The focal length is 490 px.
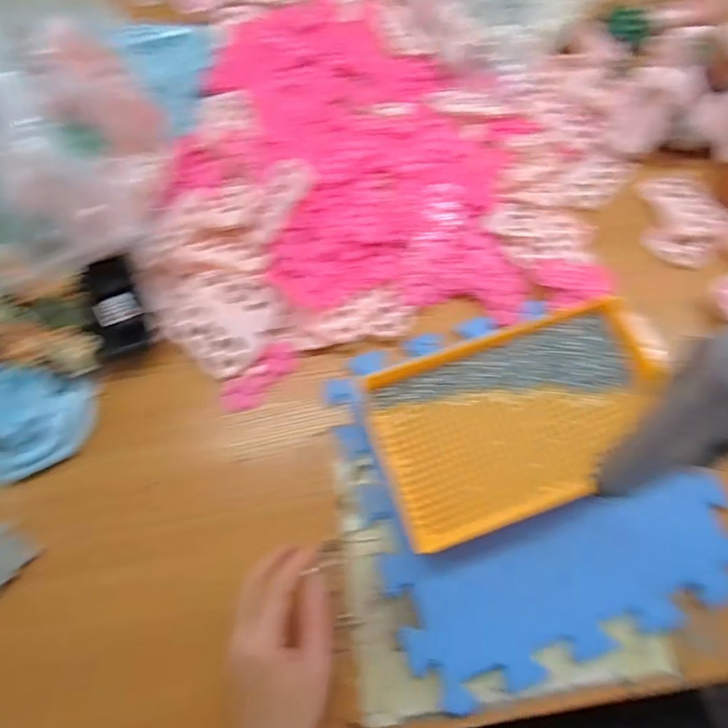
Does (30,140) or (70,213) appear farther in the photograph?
(70,213)

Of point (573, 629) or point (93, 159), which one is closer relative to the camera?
point (573, 629)

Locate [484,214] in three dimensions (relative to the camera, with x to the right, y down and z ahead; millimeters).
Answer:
(125, -155, 502)

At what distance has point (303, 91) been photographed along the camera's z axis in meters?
0.565

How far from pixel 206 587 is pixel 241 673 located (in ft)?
0.297

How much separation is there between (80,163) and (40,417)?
22.3cm

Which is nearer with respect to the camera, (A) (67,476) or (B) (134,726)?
(B) (134,726)

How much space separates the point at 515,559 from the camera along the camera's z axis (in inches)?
14.93

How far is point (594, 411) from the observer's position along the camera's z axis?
0.403m

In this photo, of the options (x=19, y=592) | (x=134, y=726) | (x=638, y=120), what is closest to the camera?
(x=134, y=726)

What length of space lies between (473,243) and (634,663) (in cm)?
38.1

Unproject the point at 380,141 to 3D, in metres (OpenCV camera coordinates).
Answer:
(0.018, -0.240, 0.528)

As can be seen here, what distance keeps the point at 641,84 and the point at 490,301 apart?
12.12 inches

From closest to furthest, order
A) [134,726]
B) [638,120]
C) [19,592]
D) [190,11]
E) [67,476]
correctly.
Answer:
[134,726] < [19,592] < [67,476] < [638,120] < [190,11]

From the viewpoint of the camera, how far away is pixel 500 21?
0.566m

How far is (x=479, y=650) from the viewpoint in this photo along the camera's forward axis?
35.6 cm

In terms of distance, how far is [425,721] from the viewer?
0.342 metres

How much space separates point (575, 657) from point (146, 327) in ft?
1.511

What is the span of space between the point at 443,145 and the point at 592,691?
517mm

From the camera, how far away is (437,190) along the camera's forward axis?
504mm

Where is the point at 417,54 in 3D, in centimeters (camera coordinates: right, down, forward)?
(6.6, -37.5, 59.3)

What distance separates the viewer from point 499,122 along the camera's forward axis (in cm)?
55.1

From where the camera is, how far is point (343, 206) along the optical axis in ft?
1.623
